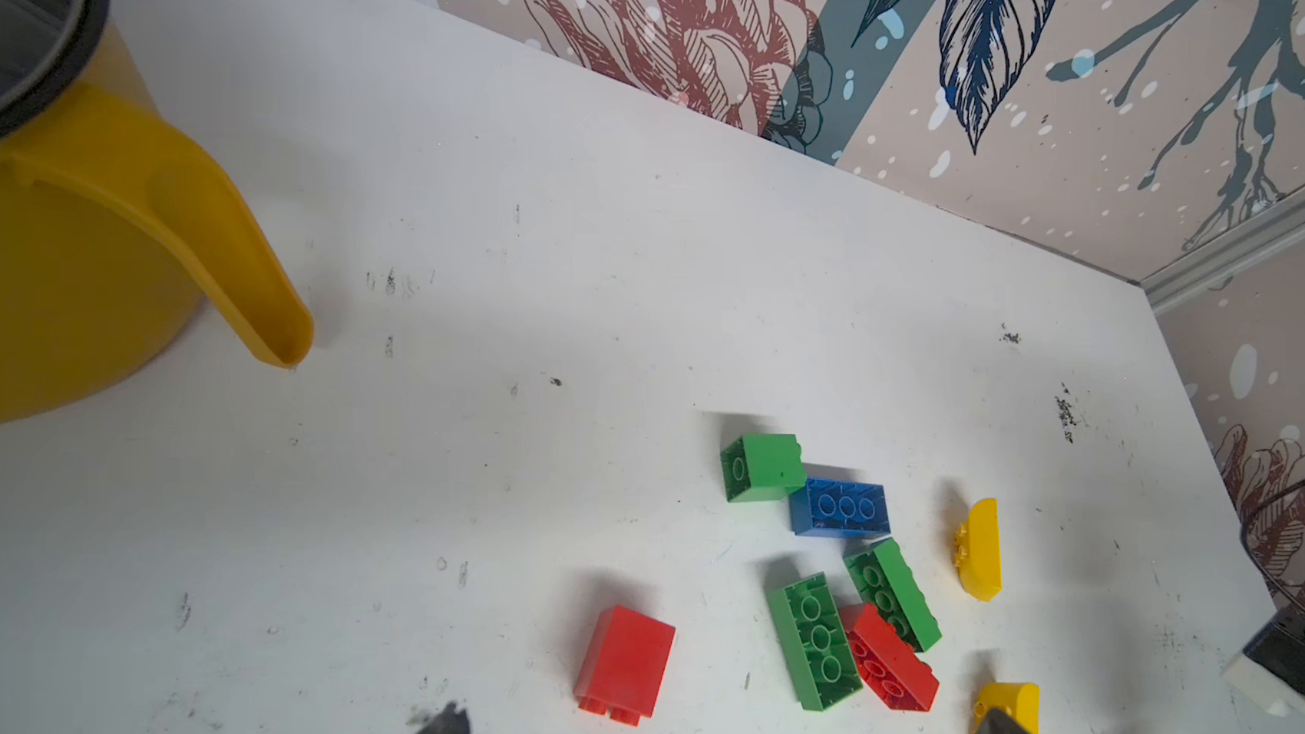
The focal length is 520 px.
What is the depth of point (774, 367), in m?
0.377
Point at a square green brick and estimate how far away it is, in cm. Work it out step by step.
Location: (764, 458)
Opposite edges: (723, 472), (801, 461)
Apparent size = sqrt((801 - 723)**2 + (472 - 461)**2) = 79 px
True size ~ 4.8 cm
Distance = focal length * true size / apparent size = 520 * 4.8 / 79 = 31.6 cm
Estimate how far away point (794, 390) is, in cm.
37.8
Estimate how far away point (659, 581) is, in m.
0.287
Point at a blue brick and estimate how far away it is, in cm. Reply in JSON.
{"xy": [837, 510], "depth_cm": 33.3}
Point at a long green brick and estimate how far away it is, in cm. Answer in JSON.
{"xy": [806, 615], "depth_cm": 30.5}
